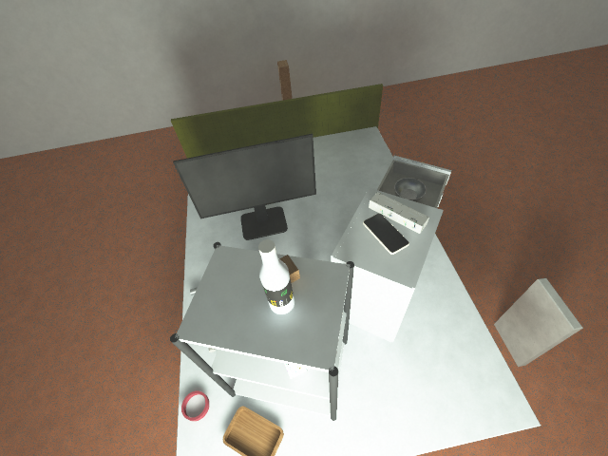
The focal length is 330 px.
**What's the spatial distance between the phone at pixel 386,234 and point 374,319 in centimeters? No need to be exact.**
34

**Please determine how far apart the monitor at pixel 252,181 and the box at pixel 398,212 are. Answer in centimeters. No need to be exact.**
66

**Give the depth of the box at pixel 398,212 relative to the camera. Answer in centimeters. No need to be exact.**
105

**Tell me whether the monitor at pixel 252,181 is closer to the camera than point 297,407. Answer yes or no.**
no

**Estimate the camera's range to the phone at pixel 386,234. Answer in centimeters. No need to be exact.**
103

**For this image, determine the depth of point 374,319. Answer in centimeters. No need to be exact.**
118

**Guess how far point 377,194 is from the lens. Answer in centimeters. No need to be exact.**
110

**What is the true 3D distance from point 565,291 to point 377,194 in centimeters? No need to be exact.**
177

